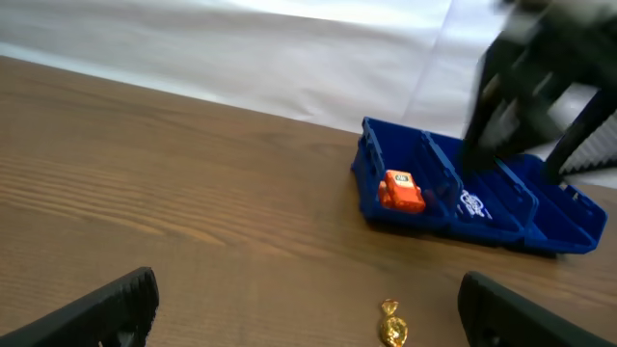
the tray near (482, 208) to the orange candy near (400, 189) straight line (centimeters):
12
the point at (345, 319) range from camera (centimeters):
27
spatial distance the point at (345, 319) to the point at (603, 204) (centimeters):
67
